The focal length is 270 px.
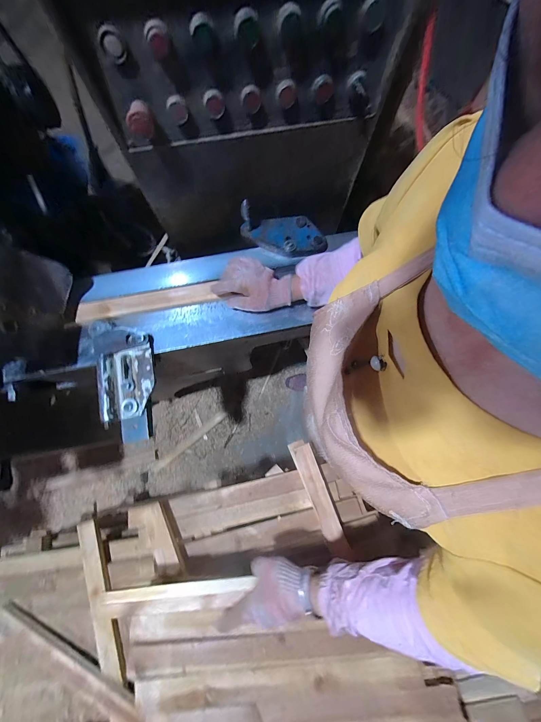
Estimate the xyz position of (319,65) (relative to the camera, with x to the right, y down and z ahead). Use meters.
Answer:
(0.070, -0.425, 0.387)

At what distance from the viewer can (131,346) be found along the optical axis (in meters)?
0.59

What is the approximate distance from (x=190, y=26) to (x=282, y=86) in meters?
0.14

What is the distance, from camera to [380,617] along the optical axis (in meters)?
0.34

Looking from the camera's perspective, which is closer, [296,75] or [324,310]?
[324,310]

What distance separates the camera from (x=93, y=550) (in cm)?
64.1

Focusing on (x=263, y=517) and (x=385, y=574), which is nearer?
(x=385, y=574)

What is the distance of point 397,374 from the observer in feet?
0.77

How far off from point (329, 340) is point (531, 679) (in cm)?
32.7

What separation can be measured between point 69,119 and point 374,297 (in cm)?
127.0

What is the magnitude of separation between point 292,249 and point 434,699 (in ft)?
2.79

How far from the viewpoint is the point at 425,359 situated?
210mm

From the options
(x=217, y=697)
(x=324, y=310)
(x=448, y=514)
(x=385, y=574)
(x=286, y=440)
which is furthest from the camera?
(x=286, y=440)

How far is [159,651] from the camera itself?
0.47 metres

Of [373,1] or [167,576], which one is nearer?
[373,1]

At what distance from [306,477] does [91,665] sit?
2.030ft

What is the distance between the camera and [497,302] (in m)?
0.08

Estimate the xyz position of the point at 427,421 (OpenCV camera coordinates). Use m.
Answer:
(0.124, 0.048, 0.212)

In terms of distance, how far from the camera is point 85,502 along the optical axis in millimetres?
1253

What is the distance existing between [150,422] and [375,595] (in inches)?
19.31

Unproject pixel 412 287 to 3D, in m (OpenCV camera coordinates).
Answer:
(0.118, -0.061, 0.224)

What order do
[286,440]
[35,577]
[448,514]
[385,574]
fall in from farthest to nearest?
[286,440]
[35,577]
[385,574]
[448,514]

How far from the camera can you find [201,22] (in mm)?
324
